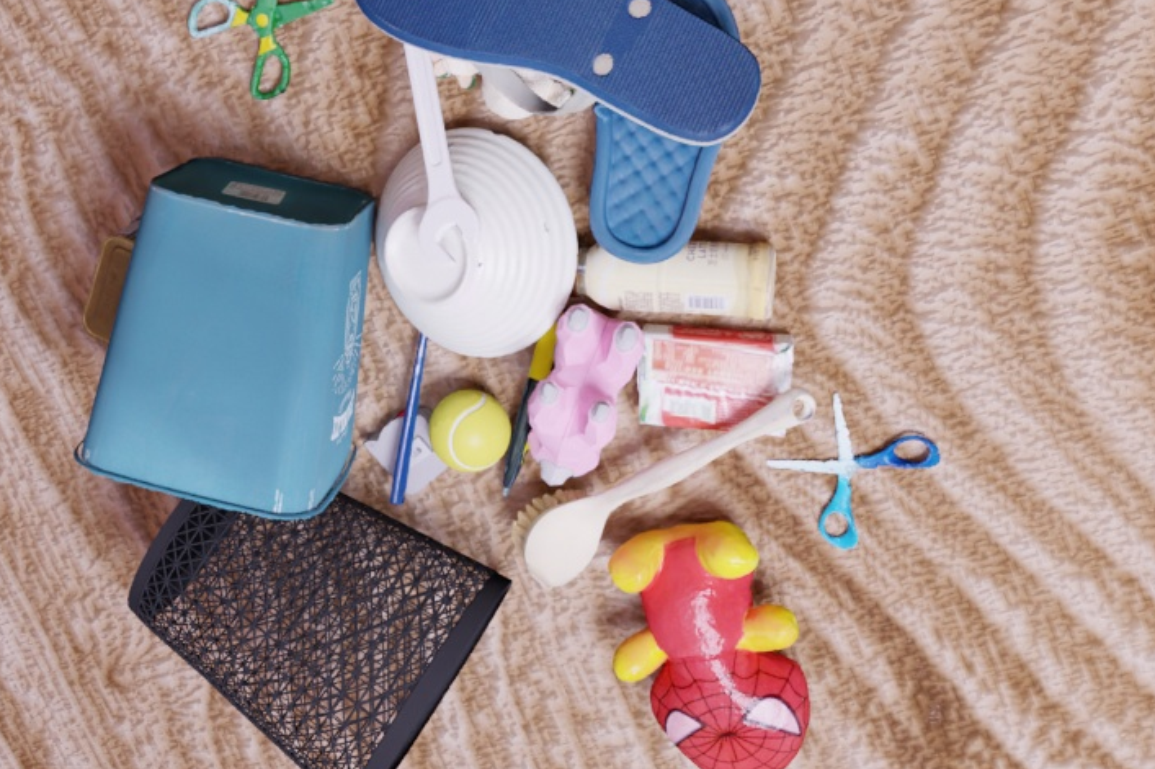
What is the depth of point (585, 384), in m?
1.102
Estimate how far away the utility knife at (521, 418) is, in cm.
119.1
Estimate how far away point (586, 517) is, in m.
1.107
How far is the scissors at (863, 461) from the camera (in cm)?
114.7
